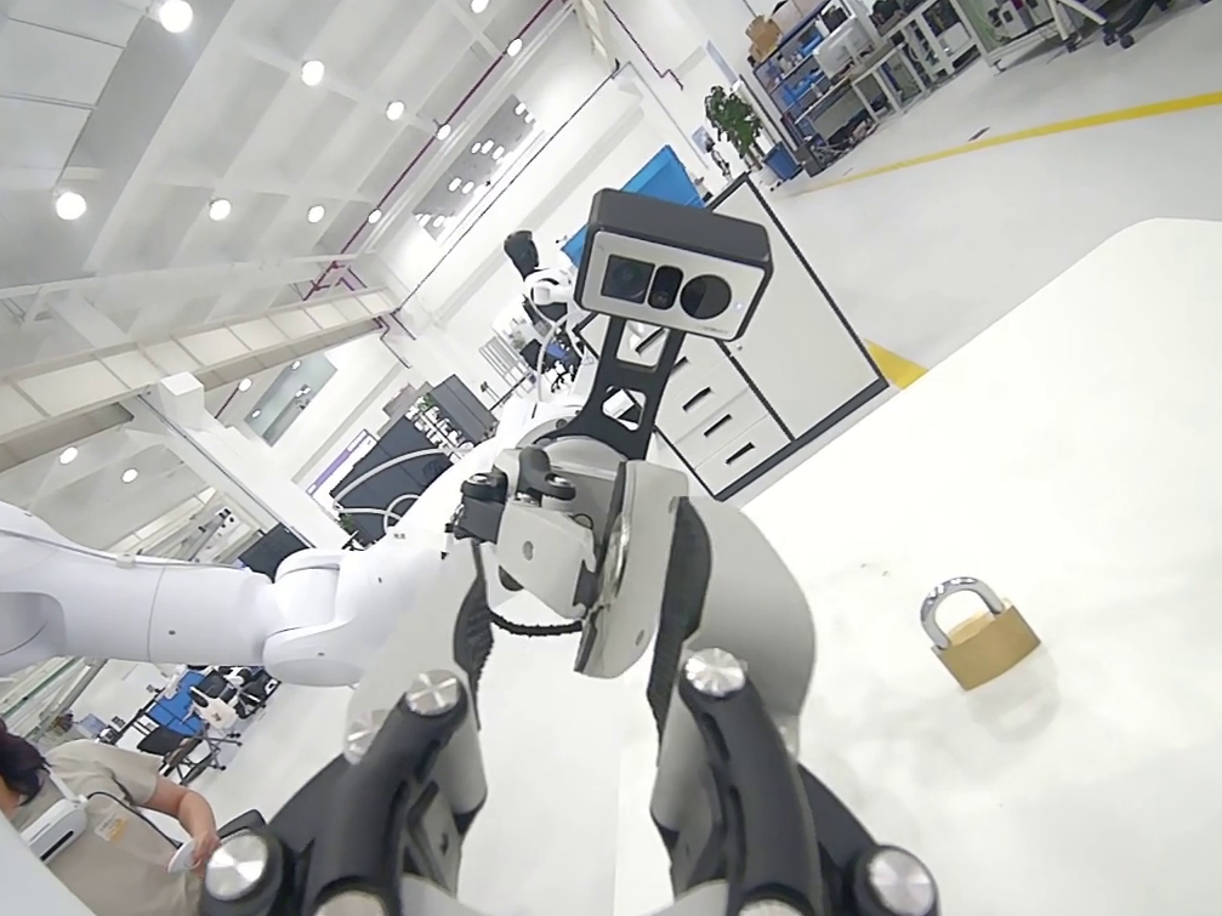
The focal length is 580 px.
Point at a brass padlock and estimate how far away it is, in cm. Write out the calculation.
Position in the image: (989, 642)
Endpoints: (935, 655), (1006, 603)
Apparent size = √((1006 - 935)² + (655 - 603)²) = 88 px
Physical size ≈ 4.1 cm
Distance = focal length · physical size / apparent size = 580 · 4.1 / 88 = 27.0 cm
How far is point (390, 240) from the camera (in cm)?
633.0
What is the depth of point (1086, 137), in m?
2.414
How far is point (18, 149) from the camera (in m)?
2.856
